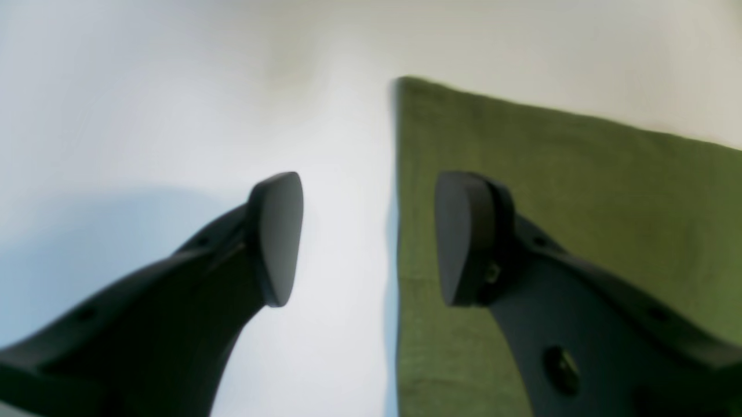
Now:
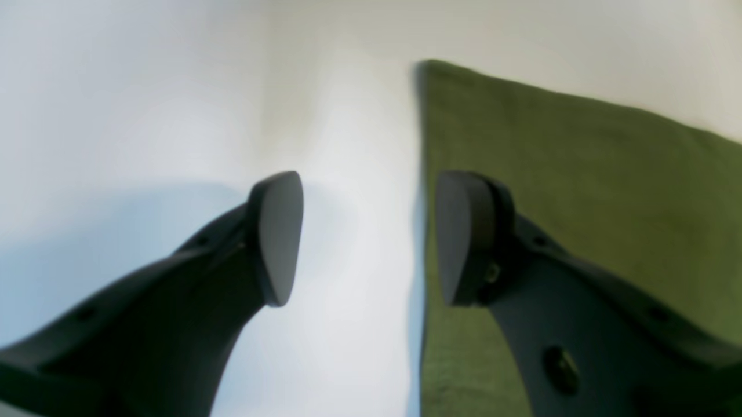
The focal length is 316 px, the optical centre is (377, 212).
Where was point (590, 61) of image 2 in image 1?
[554, 75]
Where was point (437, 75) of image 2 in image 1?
[412, 91]
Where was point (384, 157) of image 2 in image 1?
[361, 167]
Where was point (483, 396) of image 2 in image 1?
[453, 386]
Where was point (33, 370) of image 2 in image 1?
on the gripper
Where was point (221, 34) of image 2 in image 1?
[206, 53]
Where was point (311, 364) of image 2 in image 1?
[293, 360]
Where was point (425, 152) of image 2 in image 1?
[399, 162]
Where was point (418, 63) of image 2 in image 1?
[396, 80]
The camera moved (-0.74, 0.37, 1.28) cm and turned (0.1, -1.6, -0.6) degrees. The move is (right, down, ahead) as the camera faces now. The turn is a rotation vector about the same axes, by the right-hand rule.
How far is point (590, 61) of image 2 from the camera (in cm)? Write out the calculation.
Same point in image 1: (554, 75)
Lens distortion: small
Without the rotation = (554, 75) rotated by (-0.1, 1.6, 0.6) degrees = (567, 75)
Shift in x = 567 − 590 = -23 px
Pixels from centre = 567 − 377 = 190 px
Depth = (focal length × move right − pixels from centre × move ahead) / shift = (316 × (-0.74) − 190 × 1.28) / (-23) = (-233.84 − 243.2) / (-23) = -477.04 / (-23) = 20.7 cm
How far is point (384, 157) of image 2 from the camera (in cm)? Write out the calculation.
Same point in image 1: (361, 167)
Lens distortion: small
Without the rotation = (361, 167) rotated by (-0.1, 1.6, 0.6) degrees = (370, 167)
Shift in x = 370 − 384 = -14 px
Pixels from centre = 370 − 377 = -7 px
Depth = (focal length × move right − pixels from centre × move ahead) / shift = (316 × (-0.74) − (-7) × 1.28) / (-14) = (-233.84 − (-8.96)) / (-14) = -224.88 / (-14) = 16.1 cm
